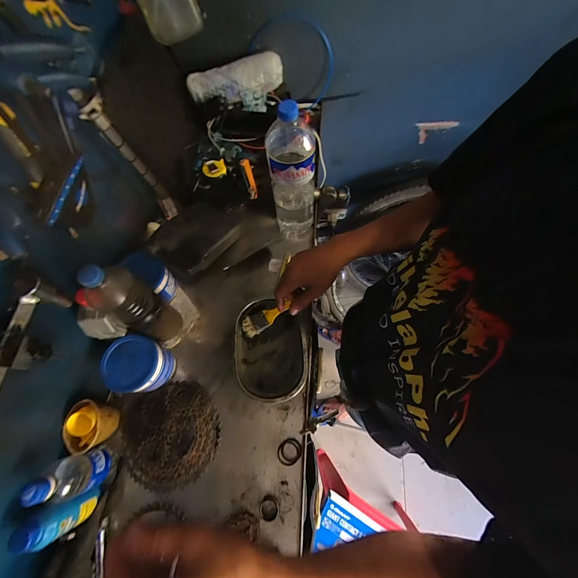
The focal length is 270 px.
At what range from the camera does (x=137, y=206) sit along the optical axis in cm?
65.0

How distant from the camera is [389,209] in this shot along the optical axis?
1044 millimetres

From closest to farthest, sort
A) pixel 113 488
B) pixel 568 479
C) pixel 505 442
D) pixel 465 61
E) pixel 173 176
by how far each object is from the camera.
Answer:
1. pixel 568 479
2. pixel 505 442
3. pixel 113 488
4. pixel 173 176
5. pixel 465 61

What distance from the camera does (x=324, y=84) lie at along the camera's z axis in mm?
771

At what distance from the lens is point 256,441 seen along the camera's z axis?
0.523 meters

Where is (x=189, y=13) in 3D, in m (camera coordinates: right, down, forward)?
(-0.108, -0.298, 0.289)

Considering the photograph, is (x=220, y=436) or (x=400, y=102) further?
(x=400, y=102)

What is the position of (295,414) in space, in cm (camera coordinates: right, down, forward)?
(1.3, 25.2, 53.6)

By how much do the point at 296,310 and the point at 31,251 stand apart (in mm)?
411

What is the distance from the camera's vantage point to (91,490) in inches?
18.12

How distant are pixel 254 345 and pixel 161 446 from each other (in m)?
0.257

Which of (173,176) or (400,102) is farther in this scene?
(400,102)

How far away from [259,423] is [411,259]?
42.4cm

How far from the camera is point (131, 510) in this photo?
50.1 centimetres

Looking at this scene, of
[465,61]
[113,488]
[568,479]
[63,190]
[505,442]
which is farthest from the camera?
[465,61]

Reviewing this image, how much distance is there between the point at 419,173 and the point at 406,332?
0.963 meters

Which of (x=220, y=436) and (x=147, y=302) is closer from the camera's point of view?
(x=147, y=302)

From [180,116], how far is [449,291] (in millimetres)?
758

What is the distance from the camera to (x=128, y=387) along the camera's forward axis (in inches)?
19.00

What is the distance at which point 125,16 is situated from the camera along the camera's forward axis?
0.531m

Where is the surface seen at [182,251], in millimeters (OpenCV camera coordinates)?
(-230, -82, 574)

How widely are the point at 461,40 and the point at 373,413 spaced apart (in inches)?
37.72

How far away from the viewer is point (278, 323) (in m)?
0.594
